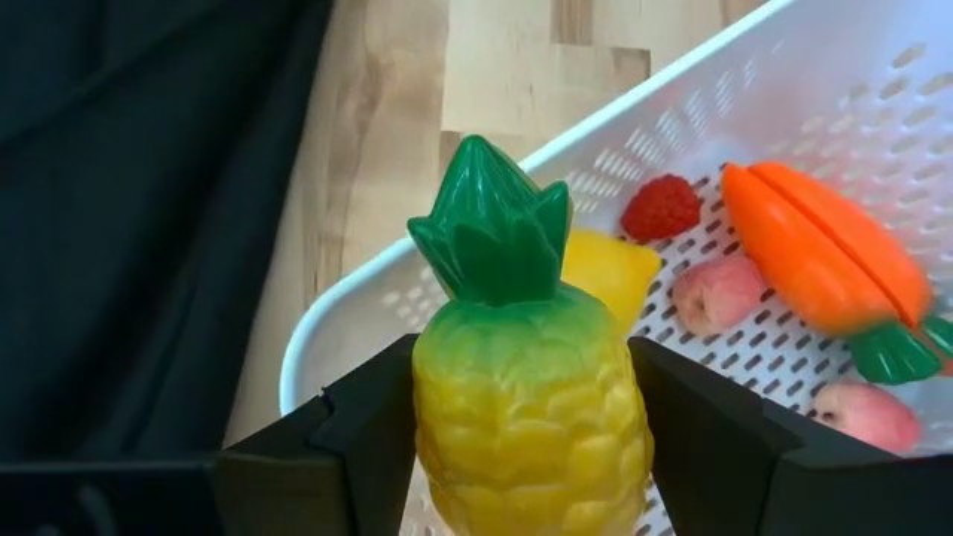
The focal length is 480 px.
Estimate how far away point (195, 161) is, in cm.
20.0
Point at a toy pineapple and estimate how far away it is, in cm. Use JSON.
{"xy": [530, 402], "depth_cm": 8.1}
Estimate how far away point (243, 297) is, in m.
0.198
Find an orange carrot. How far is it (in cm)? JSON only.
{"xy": [827, 261], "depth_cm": 17.0}
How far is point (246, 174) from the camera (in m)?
0.205
